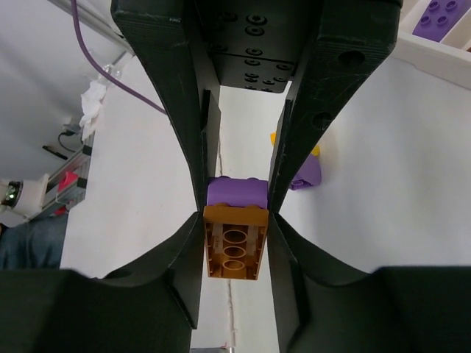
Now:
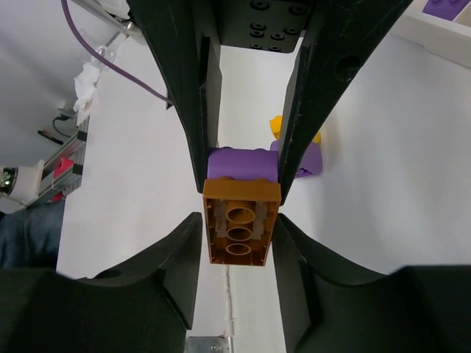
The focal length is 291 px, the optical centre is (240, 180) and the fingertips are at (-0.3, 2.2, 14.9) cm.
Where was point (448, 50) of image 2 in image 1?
[438, 68]
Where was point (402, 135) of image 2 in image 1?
[396, 148]
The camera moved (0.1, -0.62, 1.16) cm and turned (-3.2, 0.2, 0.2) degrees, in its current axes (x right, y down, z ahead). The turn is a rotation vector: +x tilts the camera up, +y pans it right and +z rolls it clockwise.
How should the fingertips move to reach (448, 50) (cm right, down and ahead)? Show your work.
Match in image 1: (438, 68)
Lens distortion: small
Corrected for the turn = (438, 68) rotated by (3.2, -0.2, -0.2) degrees = (441, 48)
Disparity in x = 441 - 448 = -7 px, too small to triangulate
Estimated depth ≈ 25.6 cm
Right of the camera ≈ 18.6 cm
Down from the camera ≈ -11.6 cm
Offset = (right, down, depth) - fingertips = (18.6, -11.6, 25.6) - (-0.3, 2.2, 14.9) = (18.9, -13.8, 10.7) cm
Between the fingers? no
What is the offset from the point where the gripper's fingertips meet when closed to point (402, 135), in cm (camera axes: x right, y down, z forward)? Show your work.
Match in image 1: (396, 148)
Lens distortion: small
Corrected for the turn = (396, 148) rotated by (3.2, -0.2, -0.2) degrees = (396, 131)
Disparity in x = 396 - 402 = -6 px, too small to triangulate
Estimated depth ≈ 28.5 cm
Right of the camera = (x - centre x) × depth / focal length = (402 - 240) × 28.5 / 291 = 15.9 cm
Down from the camera = (y - centre y) × depth / focal length = (135 - 180) × 28.5 / 291 = -4.4 cm
Offset = (right, down, depth) - fingertips = (15.9, -4.4, 28.5) - (-0.3, 2.2, 14.9) = (16.2, -6.6, 13.6) cm
Between the fingers? no
